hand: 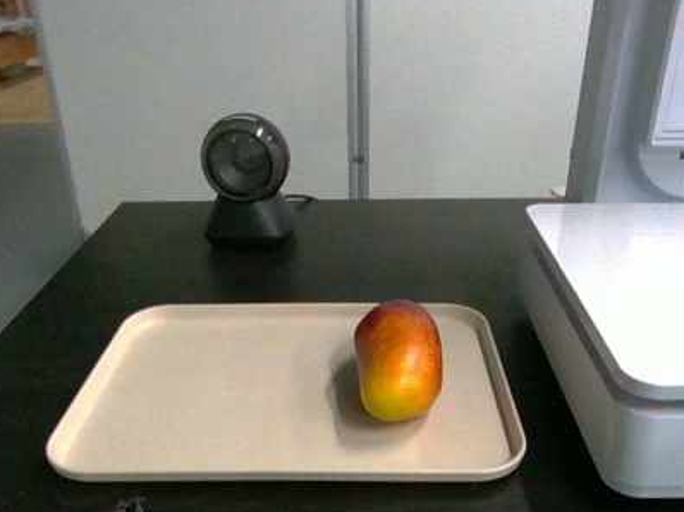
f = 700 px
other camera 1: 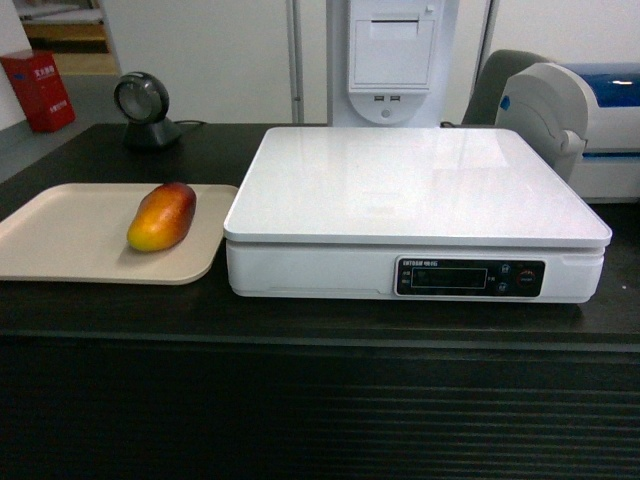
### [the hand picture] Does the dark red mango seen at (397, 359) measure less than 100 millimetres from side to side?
yes

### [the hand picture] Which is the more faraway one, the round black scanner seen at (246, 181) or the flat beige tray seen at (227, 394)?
the round black scanner

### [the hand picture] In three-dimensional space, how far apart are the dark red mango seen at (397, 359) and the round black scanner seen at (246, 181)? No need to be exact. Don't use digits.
three hundred sixty-two millimetres

